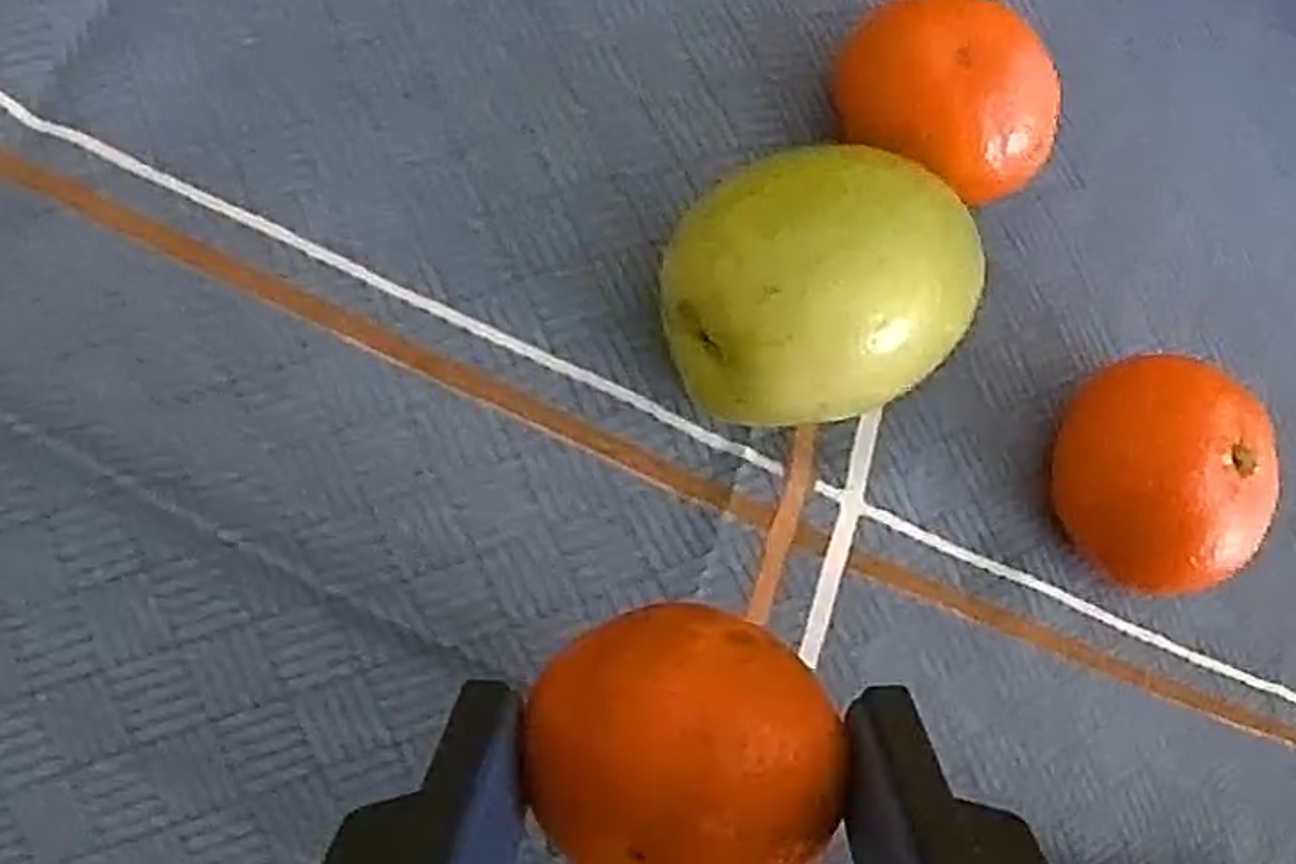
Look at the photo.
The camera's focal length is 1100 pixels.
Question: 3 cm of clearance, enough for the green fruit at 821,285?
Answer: no

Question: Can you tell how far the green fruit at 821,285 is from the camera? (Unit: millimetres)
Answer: 135

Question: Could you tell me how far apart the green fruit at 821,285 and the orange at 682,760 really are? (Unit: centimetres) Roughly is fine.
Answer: 6

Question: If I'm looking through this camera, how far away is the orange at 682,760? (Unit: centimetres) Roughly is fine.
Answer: 11

